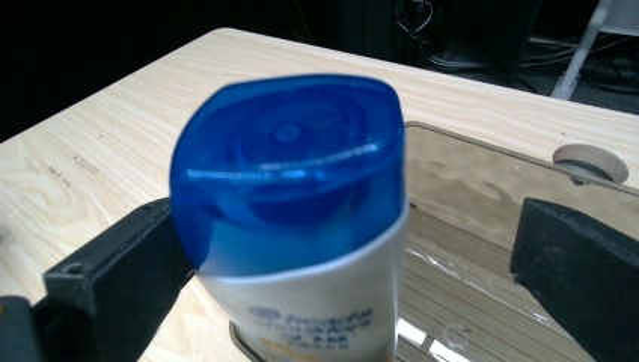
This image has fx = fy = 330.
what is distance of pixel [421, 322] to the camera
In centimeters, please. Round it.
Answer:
19 centimeters
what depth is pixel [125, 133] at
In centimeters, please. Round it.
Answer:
36 centimeters
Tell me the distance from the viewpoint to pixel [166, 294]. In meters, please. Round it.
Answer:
0.07 meters
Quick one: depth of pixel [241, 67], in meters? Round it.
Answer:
0.43 meters
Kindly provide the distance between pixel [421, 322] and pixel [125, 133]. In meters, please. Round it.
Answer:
0.35 meters
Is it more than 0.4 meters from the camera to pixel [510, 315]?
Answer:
no
